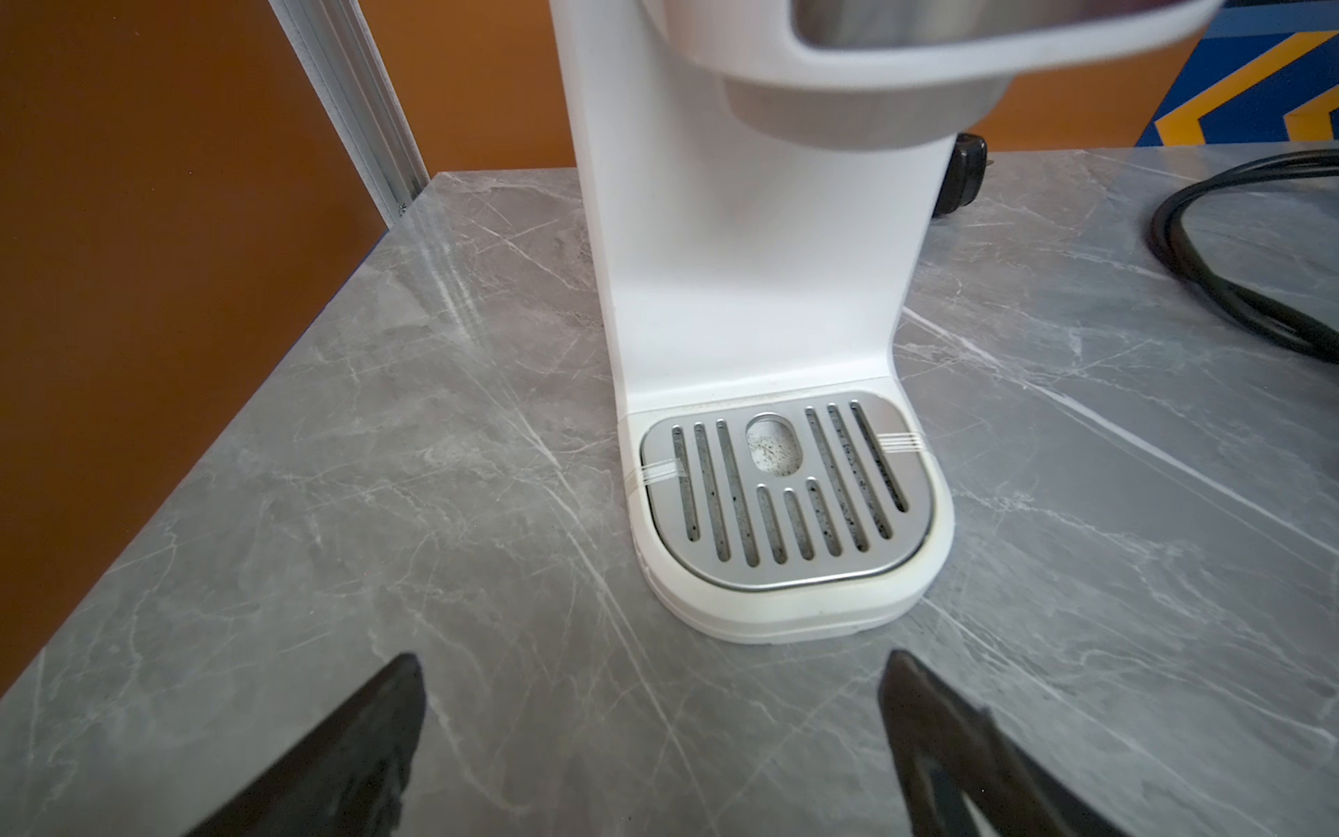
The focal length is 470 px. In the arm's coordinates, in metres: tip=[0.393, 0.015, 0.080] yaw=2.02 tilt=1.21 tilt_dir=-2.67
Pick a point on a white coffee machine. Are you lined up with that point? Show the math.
White coffee machine: at (797, 475)
Where the gripper would land if lowered vertically: (669, 741)
Gap right in the picture: about 0.049 m
Gap up in the picture: about 0.072 m
Picture right, in the arm's axes = (cos(yaw), sin(yaw)) = (cos(2.02), sin(2.02)) = (-0.434, 0.901)
Picture up, in the arm's axes = (-sin(yaw), cos(yaw)) = (-0.901, -0.434)
Move = gap right * picture right + gap up * picture up = 0.049 * (-0.434, 0.901) + 0.072 * (-0.901, -0.434) = (-0.086, 0.013) m
Target = tip + move = (0.393, 0.015) + (-0.086, 0.013) = (0.307, 0.028) m
Distance to move = sqrt((-0.086)^2 + 0.013^2) = 0.087 m
Lined up (within 0.02 m)? 0.087 >= 0.02, so no
